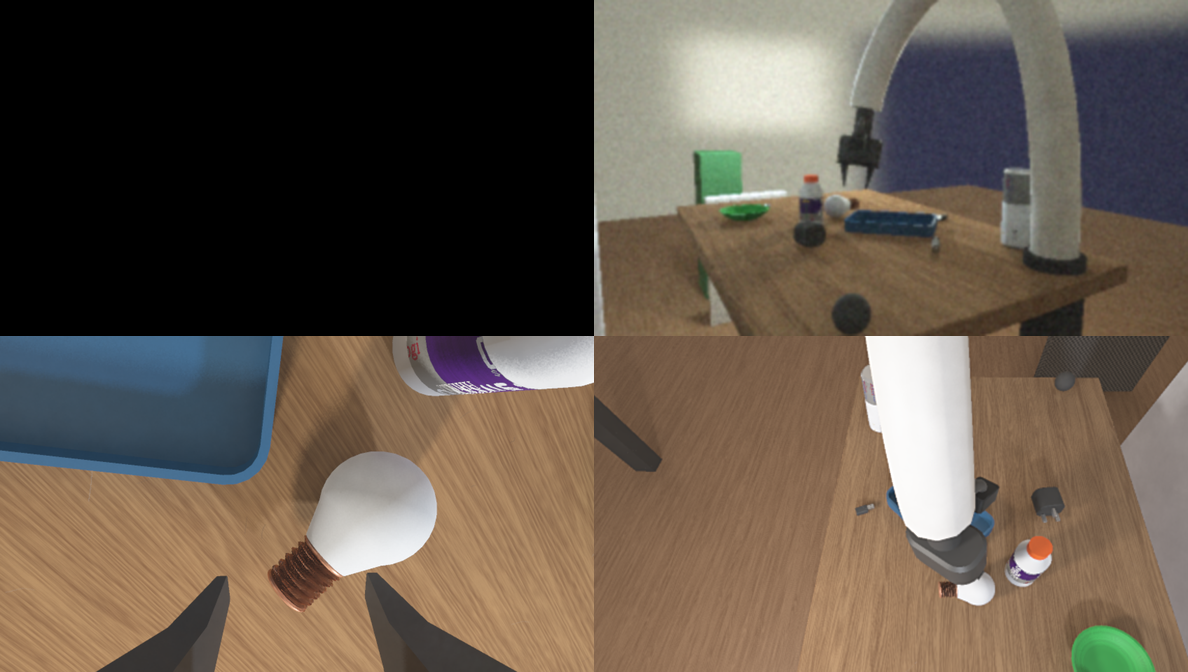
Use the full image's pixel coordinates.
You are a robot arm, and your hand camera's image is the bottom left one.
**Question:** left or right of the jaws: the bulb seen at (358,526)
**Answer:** Easy: right.

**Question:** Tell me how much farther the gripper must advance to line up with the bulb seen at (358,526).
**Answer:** Still 0.9 in.

